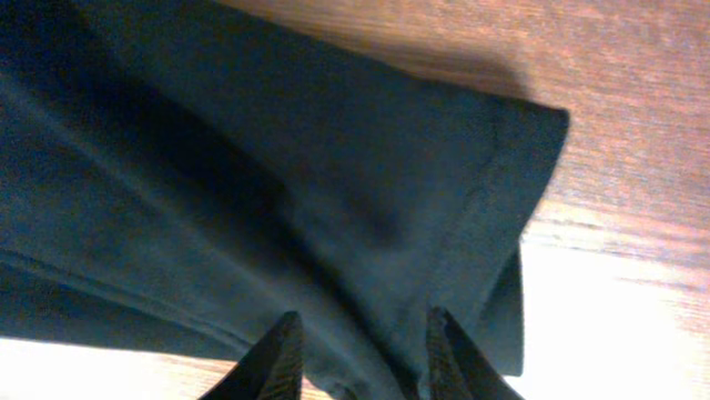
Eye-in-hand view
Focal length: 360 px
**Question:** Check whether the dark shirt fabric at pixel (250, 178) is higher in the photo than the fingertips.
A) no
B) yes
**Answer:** B

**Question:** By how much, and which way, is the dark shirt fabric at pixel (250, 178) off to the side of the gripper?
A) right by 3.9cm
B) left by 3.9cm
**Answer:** B

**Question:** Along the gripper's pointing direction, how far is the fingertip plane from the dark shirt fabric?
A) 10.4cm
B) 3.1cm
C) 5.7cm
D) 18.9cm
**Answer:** C

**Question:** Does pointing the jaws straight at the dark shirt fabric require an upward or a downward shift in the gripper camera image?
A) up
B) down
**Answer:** A

